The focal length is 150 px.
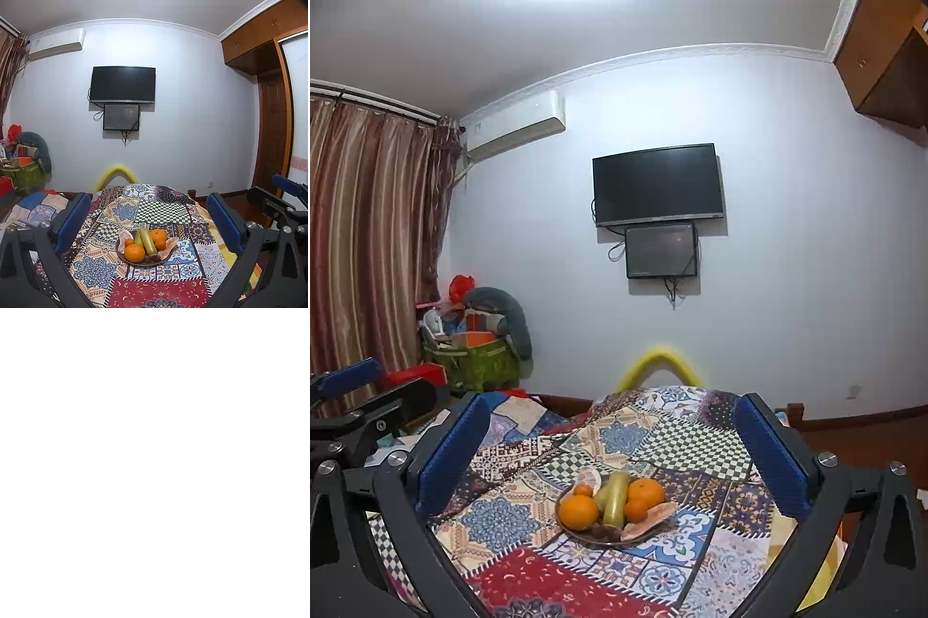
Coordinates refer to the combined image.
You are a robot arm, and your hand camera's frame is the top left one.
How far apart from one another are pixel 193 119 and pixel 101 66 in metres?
1.262

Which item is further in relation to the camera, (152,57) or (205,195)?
(205,195)

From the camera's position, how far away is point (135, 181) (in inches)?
66.76

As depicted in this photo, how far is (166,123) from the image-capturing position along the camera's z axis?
65.58 inches

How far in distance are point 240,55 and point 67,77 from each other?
2167mm

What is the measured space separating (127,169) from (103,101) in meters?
0.822

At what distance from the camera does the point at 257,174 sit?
1.884m

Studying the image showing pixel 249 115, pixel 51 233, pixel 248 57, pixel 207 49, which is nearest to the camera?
pixel 51 233

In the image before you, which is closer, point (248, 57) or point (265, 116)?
point (248, 57)

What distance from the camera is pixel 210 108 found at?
1731mm

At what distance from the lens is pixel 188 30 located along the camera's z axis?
148.3 centimetres

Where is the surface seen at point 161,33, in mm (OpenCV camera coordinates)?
(115, -1605, 1439)

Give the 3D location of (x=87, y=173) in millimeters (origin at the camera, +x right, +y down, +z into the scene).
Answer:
(-790, 227, 1590)

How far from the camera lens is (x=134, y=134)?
1.622 metres

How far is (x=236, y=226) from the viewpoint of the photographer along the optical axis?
0.235 ft

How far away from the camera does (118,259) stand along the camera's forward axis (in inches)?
14.16

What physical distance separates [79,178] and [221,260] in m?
1.671
